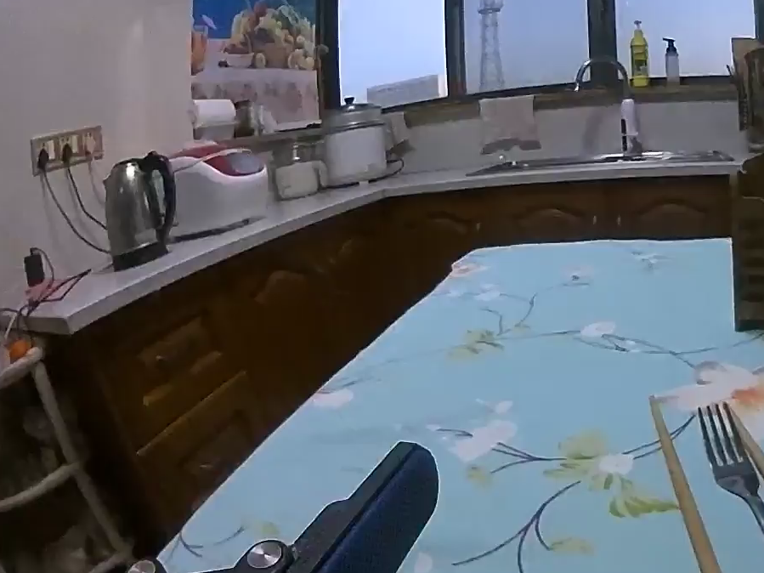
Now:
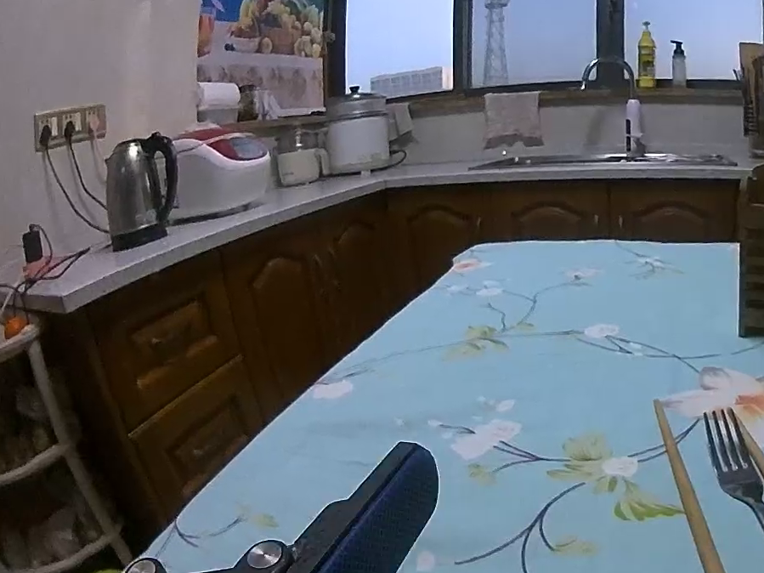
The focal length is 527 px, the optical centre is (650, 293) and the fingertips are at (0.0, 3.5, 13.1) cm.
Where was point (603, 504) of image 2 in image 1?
[599, 502]
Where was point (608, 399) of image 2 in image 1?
[604, 397]
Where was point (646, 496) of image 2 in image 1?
[641, 493]
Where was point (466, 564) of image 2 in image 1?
[464, 565]
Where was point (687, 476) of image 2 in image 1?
[681, 471]
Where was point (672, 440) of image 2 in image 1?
[668, 436]
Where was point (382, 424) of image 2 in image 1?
[382, 430]
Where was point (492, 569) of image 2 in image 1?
[489, 569]
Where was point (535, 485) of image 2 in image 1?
[532, 485]
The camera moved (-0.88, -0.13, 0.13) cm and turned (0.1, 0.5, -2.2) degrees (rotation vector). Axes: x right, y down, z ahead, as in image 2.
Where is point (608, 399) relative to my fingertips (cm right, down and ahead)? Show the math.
In image 1: (604, 397)
Lens distortion: small
With the camera's turn undone = (604, 397) rotated by (-0.1, -0.5, 2.2) degrees = (595, 396)
Parallax in x = 595 − 608 = -13 px
Pixels from centre = 595 − 650 = -55 px
Depth = (focal length × move right − pixels from centre × move ahead) / parallax = (527 × (-0.88) − (-55) × 0.13) / (-13) = (-463.76 − (-7.15)) / (-13) = -456.61 / (-13) = 35.1 cm
Right of the camera ≈ -2.9 cm
Down from the camera ≈ 7.2 cm
Offset = (right, down, depth) − fingertips = (-2.9, 7.2, 35.1) − (0.0, 3.5, 13.1) = (-2.9, 3.7, 22.0) cm
Between the fingers? no
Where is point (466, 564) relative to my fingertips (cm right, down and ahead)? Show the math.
In image 1: (464, 565)
Lens distortion: too large to triangulate
Depth ≈ 20.4 cm
Right of the camera ≈ -8.3 cm
Down from the camera ≈ 12.2 cm
Offset = (right, down, depth) − fingertips = (-8.3, 12.2, 20.4) − (0.0, 3.5, 13.1) = (-8.3, 8.7, 7.3) cm
Between the fingers? no
